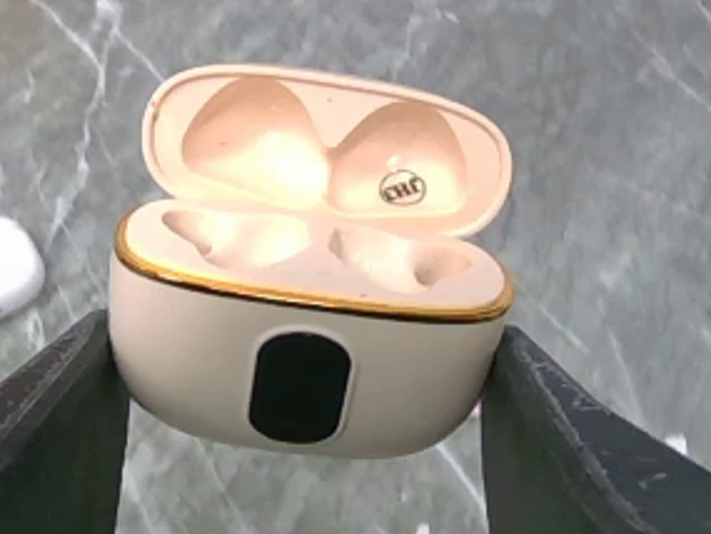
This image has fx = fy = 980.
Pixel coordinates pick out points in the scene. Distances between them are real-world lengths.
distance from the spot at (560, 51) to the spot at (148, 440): 29.6 cm
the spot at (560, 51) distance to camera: 51.5 cm
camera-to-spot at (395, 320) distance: 12.3 cm
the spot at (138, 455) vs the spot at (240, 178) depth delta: 22.7 cm
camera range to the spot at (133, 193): 44.5 cm
